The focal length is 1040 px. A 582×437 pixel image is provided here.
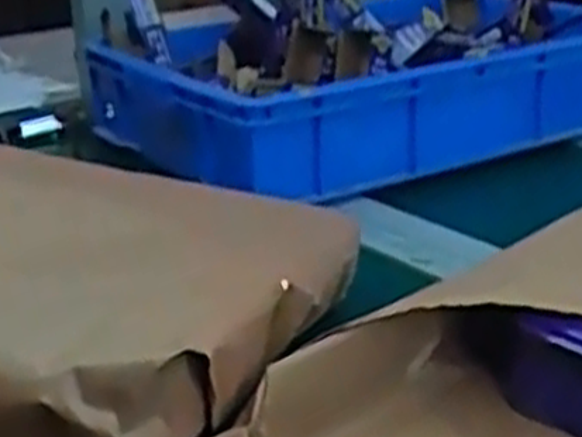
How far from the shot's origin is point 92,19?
1.170m

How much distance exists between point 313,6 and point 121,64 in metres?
0.256

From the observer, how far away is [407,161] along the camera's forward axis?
1.067m

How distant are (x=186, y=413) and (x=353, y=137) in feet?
1.862

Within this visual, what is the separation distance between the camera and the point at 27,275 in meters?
0.542

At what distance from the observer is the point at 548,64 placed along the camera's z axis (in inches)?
43.68

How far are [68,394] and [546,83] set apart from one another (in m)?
0.783

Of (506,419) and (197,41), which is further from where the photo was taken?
(197,41)

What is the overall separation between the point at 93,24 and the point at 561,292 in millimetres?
749

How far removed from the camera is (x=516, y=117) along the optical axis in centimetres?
110.5

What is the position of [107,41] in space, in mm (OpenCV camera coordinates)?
(-221, -214, 1256)

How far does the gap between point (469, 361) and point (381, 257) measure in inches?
10.49

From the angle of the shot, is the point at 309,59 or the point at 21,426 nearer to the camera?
the point at 21,426

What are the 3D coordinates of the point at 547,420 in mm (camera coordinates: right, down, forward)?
(150, 118, 610)

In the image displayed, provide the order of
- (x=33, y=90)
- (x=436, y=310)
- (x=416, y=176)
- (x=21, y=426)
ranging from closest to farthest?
(x=21, y=426) → (x=436, y=310) → (x=416, y=176) → (x=33, y=90)

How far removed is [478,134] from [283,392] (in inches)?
23.70

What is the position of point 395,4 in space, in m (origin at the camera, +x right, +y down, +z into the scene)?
(0.134, -0.275, 1.344)

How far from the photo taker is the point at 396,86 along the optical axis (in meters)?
1.018

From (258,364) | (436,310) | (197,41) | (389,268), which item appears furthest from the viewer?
(197,41)

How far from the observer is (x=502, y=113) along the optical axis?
1.095 m

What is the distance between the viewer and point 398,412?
603 millimetres

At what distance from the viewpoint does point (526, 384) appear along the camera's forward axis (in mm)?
607

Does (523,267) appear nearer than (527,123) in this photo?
Yes
